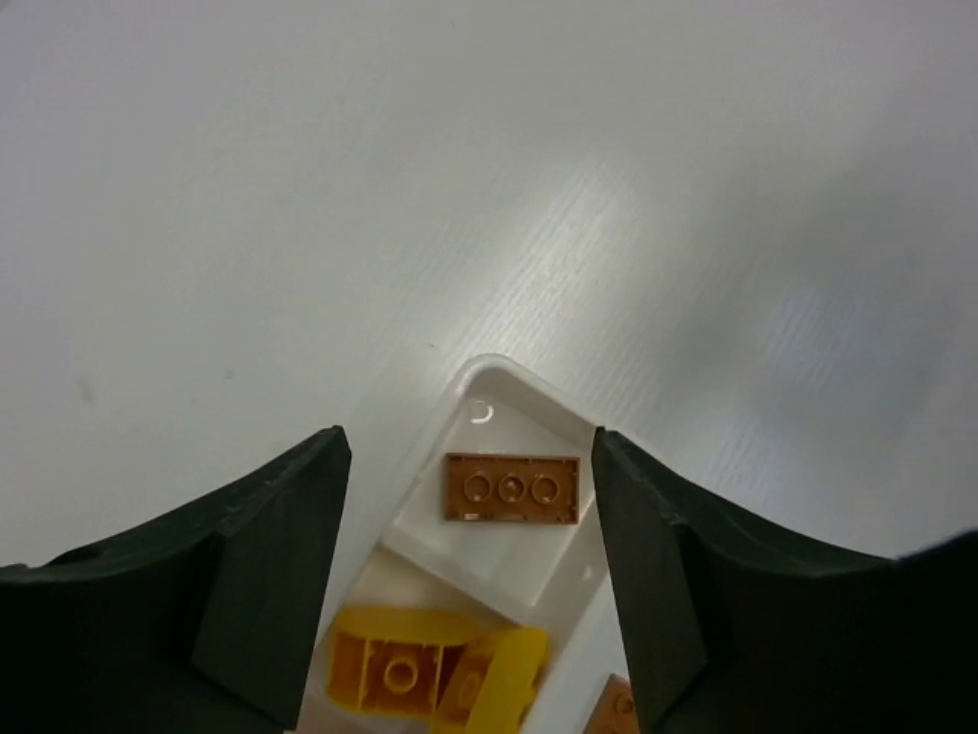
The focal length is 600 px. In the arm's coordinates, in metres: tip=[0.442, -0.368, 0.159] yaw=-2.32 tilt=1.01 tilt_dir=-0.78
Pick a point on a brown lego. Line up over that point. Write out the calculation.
Brown lego: pixel (500, 488)
Where the gripper would land: (465, 447)
Gap right in the image ≈ 0.017 m
Gap up in the image ≈ -0.020 m
Image right, in the arm's axes = (cos(yaw), sin(yaw)) = (cos(-2.32), sin(-2.32)) = (-0.681, -0.732)
Image up, in the arm's axes = (-sin(yaw), cos(yaw)) = (0.732, -0.681)
Move = gap right × image right + gap up × image up = 0.017 × (-0.681, -0.732) + (-0.020) × (0.732, -0.681) = (-0.026, 0.001) m
Goal = tip + move = (0.442, -0.368) + (-0.026, 0.001) = (0.416, -0.367) m
Distance to move = √((-0.026)² + 0.001²) = 0.026 m
Lined up already (within 0.02 m)? 0.026 ≥ 0.02, so no
